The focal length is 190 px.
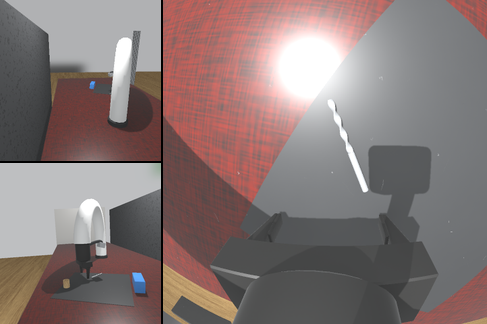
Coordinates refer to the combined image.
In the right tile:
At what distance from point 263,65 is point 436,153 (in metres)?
0.143

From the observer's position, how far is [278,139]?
0.137 metres

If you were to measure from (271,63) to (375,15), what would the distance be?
82mm

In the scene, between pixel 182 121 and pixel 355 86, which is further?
pixel 182 121

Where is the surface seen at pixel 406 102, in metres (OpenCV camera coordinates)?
(0.055, -0.041, 0.118)

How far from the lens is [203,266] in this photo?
0.643ft

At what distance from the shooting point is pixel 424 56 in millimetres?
107

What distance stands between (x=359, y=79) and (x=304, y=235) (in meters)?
0.131

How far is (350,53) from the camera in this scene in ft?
0.373

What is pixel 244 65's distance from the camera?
124mm

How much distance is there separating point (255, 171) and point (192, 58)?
4.73 inches

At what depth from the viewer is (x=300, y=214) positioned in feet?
0.493

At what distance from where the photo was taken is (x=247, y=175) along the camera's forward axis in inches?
5.82

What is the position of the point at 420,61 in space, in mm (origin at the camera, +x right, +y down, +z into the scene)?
(65, -71, 109)

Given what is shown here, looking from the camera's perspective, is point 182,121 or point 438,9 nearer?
point 438,9

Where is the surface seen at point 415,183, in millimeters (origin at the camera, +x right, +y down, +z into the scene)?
(68, 16, 133)

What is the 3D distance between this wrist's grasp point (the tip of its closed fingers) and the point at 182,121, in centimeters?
15.9

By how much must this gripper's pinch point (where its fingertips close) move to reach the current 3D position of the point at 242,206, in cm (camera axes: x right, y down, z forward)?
(-7.7, -0.5, 1.5)

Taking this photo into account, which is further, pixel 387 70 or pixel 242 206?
pixel 242 206

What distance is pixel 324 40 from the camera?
11.4 cm

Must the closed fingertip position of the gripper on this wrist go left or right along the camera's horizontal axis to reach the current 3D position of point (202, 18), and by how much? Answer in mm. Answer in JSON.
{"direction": "left", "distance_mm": 119}

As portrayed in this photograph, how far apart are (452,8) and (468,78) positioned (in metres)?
0.061

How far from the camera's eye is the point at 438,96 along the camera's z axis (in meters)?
0.114

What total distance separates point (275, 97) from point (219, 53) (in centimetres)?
6.7
